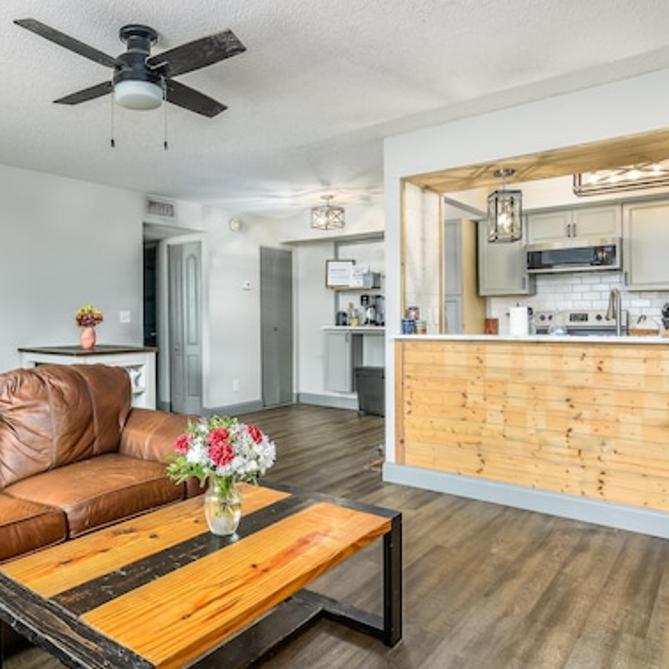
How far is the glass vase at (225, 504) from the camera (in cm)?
184.7
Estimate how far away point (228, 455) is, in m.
1.82
